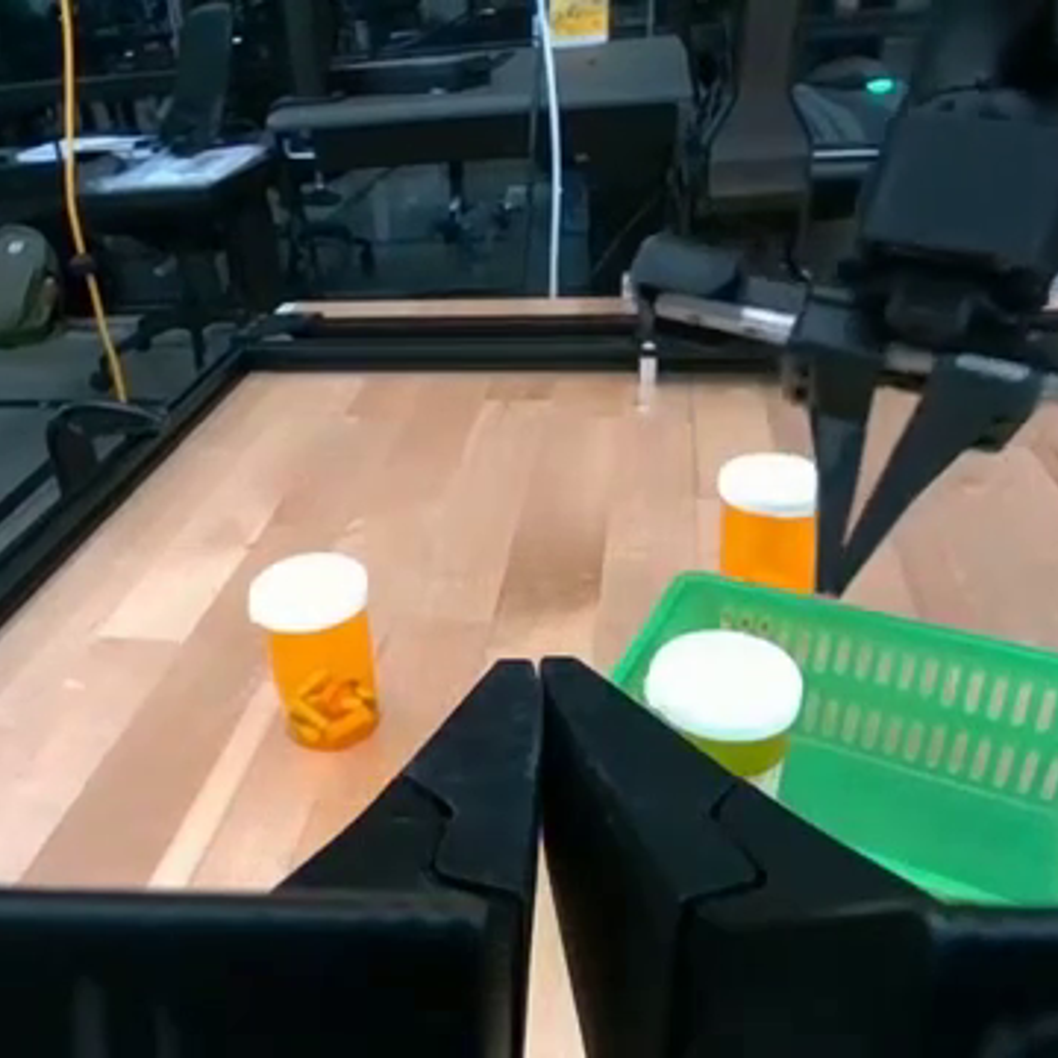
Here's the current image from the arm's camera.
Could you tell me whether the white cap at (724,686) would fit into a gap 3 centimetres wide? No
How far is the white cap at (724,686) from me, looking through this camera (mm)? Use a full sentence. From where the picture was taken, the white cap at (724,686) is about 286 millimetres away.
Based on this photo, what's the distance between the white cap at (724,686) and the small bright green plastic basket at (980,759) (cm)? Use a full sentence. distance from the white cap at (724,686) to the small bright green plastic basket at (980,759) is roughly 11.5 centimetres
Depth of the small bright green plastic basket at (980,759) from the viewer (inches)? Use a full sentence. Seen from the camera, the small bright green plastic basket at (980,759) lies at a depth of 12.9 inches.
